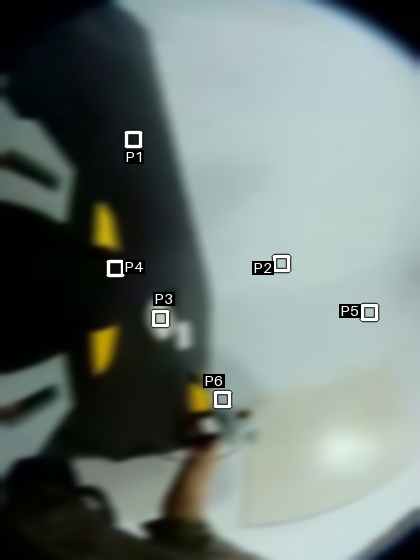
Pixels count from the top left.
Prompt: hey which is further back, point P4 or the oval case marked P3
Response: the oval case marked P3

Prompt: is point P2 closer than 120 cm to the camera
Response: yep

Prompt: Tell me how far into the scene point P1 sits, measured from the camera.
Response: 23.3 cm

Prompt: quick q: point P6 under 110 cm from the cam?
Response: yep

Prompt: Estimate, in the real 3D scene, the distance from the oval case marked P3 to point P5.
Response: 97.4 cm

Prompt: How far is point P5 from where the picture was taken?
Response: 73.0 cm

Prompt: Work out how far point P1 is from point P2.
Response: 74.8 cm

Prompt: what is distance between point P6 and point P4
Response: 66.1 cm

